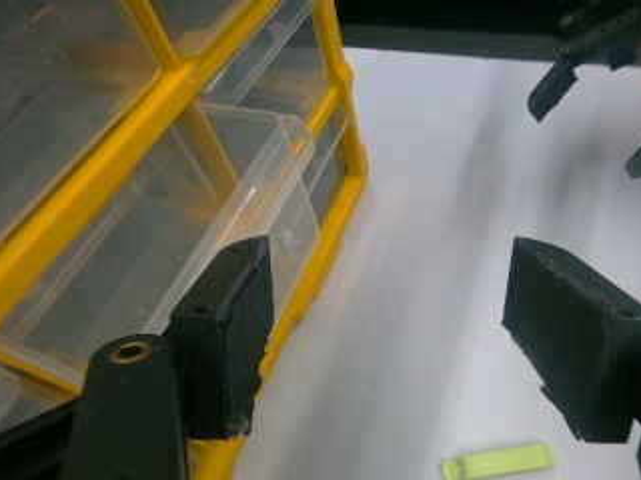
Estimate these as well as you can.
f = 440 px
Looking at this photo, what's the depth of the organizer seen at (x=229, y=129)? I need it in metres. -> 0.204
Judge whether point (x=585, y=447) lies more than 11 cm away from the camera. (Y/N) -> Y
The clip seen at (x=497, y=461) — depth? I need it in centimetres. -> 25.6
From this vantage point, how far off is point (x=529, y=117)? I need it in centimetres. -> 42.1
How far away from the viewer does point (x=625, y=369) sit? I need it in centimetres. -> 6.8
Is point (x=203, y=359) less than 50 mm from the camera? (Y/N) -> N
